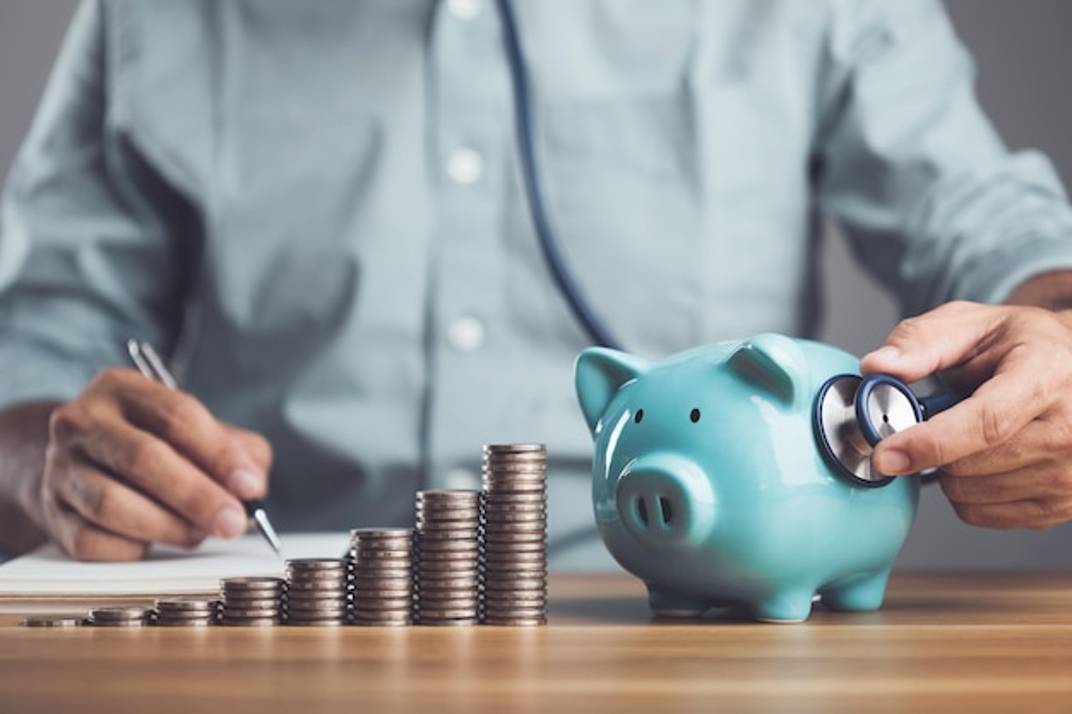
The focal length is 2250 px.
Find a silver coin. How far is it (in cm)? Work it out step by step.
Pixel: (516, 500)
Endpoints: (485, 500), (547, 499)
Size in the image = sqrt((547 - 485)**2 + (500 - 499)**2) = 62 px
Physical size ~ 2.3 cm
Depth = focal length * physical size / size in the image = 2250 * 2.3 / 62 = 83.5 cm
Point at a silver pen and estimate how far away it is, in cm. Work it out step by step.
Pixel: (168, 380)
Endpoints: (132, 339), (281, 555)
Size in the image = sqrt((281 - 132)**2 + (555 - 339)**2) = 262 px
Physical size ~ 13.3 cm
Depth = focal length * physical size / size in the image = 2250 * 13.3 / 262 = 114.2 cm
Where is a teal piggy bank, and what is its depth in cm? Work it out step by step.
Pixel: (737, 481)
Endpoints: (576, 368), (884, 588)
Size in the image = sqrt((884 - 576)**2 + (588 - 368)**2) = 379 px
Physical size ~ 13.8 cm
Depth = focal length * physical size / size in the image = 2250 * 13.8 / 379 = 81.9 cm
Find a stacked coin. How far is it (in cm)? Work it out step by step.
Pixel: (514, 535)
Endpoints: (514, 444), (514, 624)
Size in the image = 624 - 444 = 180 px
Physical size ~ 6.6 cm
Depth = focal length * physical size / size in the image = 2250 * 6.6 / 180 = 82.5 cm
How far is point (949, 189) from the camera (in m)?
1.346
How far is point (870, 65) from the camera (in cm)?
141.4
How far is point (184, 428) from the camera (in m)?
1.039
